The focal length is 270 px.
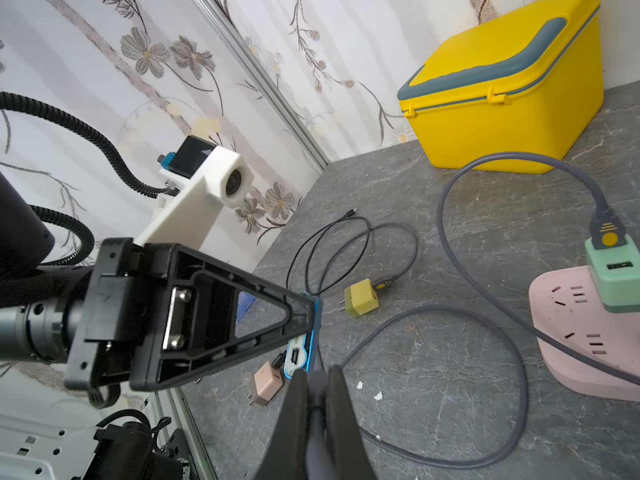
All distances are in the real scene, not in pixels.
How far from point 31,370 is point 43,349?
61.2 centimetres

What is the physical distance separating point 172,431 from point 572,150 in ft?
2.562

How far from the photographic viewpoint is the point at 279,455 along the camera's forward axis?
6.2 centimetres

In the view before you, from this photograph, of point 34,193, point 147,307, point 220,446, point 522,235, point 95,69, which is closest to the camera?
point 147,307

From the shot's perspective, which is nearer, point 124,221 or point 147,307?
point 147,307

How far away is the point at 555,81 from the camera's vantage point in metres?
0.306

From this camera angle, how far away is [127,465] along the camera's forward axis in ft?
1.142

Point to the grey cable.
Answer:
(316, 388)

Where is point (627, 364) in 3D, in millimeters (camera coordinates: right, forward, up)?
(219, 200, -83)

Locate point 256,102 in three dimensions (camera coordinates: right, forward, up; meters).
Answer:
(-0.188, 0.779, 0.378)

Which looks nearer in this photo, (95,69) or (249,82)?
(95,69)

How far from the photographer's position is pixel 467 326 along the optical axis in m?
0.311

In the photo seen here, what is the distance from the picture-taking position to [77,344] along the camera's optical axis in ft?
0.388

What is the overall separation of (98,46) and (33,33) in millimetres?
99

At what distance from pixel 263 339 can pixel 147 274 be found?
0.069 m

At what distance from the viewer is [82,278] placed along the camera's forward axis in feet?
0.501

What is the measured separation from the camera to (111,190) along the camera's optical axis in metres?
0.591

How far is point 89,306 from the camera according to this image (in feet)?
0.401
